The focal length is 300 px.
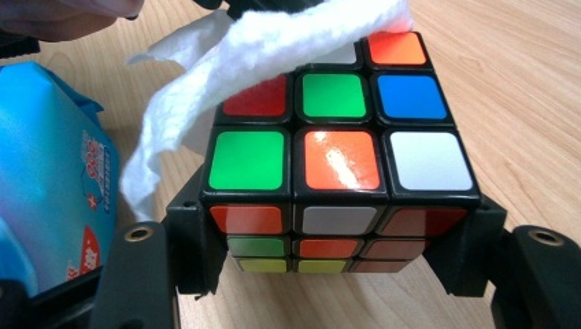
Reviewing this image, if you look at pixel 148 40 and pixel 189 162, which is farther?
pixel 148 40

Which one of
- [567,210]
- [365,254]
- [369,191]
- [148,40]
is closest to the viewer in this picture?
[369,191]

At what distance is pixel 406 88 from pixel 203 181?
5.5cm

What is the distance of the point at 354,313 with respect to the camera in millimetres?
123

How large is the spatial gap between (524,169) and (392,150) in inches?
5.78

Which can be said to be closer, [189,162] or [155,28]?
[189,162]

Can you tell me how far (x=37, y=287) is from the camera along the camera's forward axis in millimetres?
83

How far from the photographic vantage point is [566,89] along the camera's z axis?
0.207 metres

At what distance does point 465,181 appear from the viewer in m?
0.064

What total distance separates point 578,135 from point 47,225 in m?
0.272

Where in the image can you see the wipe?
(226,76)

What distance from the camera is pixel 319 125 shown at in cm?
7.3

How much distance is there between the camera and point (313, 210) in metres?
0.065

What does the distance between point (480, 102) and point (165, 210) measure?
20.8cm

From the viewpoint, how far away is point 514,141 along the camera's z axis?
0.586 feet

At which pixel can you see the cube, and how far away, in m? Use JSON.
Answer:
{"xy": [336, 158], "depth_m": 0.067}

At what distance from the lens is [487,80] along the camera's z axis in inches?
8.43

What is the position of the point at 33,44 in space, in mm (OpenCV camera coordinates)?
(-135, -63, 156)

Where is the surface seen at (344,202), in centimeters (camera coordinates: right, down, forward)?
(1.2, 0.8, 6.3)
